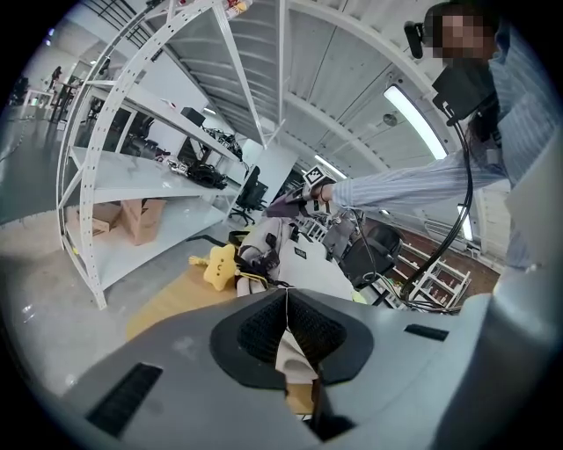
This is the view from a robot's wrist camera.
farther from lens, the backpack at column 299, row 263 or the point at column 316, row 197	The point at column 316, row 197
the point at column 319, row 152 z-depth	4.19 metres
the point at column 209, row 237 depth from viewpoint	0.37 metres
the backpack at column 299, row 263 distance from the point at column 280, row 110	1.88 metres
depth reading for the point at column 295, row 110	2.68 metres
camera depth of the point at column 383, row 298	1.42 metres
distance the point at column 295, row 110 to the point at column 383, row 298	4.16 metres
distance camera to the point at column 280, row 110	1.39 metres
